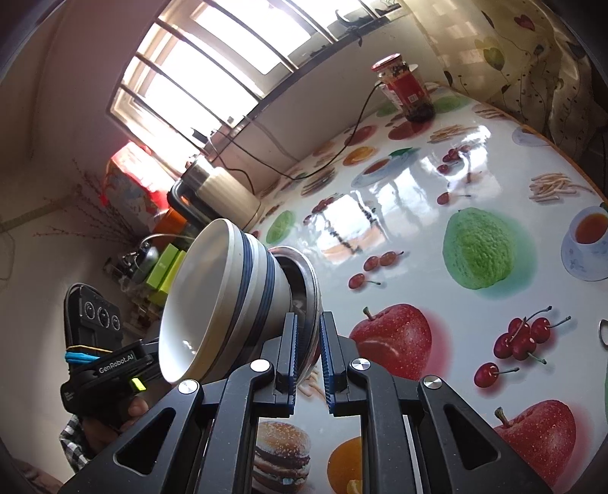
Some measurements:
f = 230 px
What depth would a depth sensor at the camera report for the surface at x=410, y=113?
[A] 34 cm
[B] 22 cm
[A]
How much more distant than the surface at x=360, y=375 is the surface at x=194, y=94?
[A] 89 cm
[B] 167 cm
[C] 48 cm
[C]
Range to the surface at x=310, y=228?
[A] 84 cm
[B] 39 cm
[B]
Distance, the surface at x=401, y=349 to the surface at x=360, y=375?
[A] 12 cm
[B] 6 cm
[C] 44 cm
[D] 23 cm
[A]
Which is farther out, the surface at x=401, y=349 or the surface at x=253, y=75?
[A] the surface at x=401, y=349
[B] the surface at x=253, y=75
[B]
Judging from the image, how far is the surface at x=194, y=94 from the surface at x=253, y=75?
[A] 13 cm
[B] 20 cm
[B]
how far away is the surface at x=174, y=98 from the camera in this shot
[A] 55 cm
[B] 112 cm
[A]
